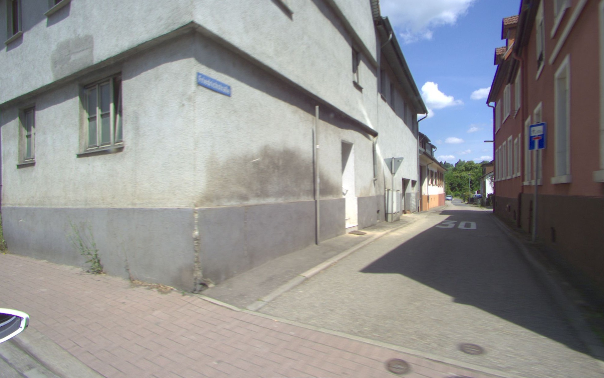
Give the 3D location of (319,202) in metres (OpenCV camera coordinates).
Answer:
(0.38, 0.17, 6.83)

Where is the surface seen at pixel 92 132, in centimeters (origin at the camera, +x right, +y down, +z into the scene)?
(-384, -110, 565)

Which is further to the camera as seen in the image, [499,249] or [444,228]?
[444,228]

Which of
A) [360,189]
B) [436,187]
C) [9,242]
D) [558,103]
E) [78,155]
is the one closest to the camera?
[78,155]

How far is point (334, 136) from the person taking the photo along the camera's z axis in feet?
26.7

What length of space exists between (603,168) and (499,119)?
62.7 ft

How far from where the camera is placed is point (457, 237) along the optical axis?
874 cm

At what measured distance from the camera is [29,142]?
7021 mm

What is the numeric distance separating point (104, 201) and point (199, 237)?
2271 millimetres

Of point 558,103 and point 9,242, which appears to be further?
point 9,242

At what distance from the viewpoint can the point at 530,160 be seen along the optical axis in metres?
10.8

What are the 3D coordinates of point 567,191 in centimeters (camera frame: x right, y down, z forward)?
(516, -5, 600)

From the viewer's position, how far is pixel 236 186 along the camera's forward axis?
4700 millimetres

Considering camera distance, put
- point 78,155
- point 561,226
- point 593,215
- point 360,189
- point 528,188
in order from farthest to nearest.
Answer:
point 528,188 → point 360,189 → point 561,226 → point 78,155 → point 593,215

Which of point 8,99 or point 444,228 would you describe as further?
point 444,228

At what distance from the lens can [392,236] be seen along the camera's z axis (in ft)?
29.1

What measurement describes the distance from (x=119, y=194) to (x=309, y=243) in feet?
12.1

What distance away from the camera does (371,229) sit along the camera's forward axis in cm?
998

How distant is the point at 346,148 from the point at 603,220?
6324mm

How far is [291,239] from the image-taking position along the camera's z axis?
19.7ft

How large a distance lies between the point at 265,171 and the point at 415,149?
18.9m

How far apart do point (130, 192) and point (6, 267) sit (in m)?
3.27

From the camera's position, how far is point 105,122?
217 inches
